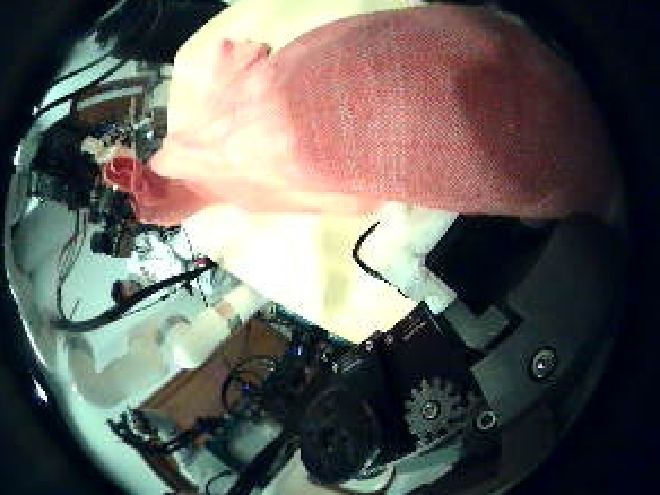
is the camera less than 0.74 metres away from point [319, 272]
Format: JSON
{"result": true}
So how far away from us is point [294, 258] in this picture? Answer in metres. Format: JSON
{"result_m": 0.318}
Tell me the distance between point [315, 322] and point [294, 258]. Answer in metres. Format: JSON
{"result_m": 0.168}
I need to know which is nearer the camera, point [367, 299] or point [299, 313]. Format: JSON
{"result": "point [367, 299]"}
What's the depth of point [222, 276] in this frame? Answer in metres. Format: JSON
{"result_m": 1.228}
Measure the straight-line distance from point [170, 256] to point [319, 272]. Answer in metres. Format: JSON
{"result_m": 1.487}
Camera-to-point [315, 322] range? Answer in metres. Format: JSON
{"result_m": 0.379}
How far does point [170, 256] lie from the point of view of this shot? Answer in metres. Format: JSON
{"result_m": 1.049}
